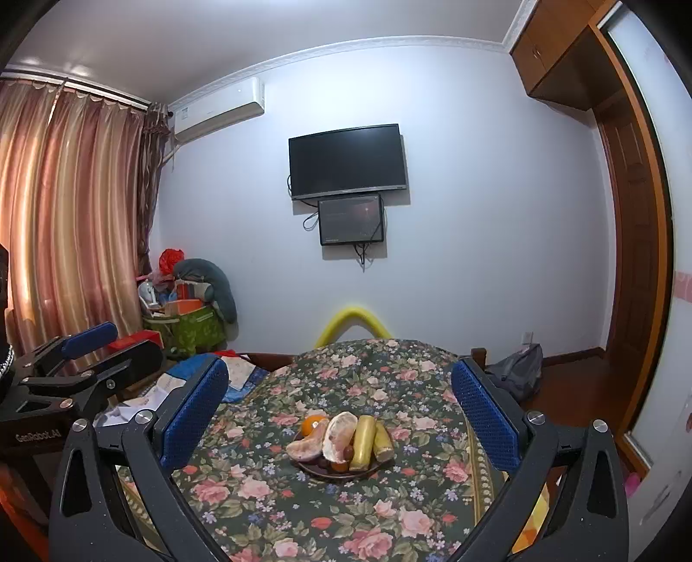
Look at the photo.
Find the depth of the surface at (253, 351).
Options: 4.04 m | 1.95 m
1.95 m
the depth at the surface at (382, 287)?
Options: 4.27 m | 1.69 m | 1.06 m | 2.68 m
1.69 m
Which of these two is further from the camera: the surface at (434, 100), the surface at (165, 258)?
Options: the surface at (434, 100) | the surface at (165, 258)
the surface at (165, 258)
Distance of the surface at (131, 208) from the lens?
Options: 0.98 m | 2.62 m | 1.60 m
1.60 m
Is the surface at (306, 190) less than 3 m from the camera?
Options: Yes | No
Yes
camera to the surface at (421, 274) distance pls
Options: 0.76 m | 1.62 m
1.62 m
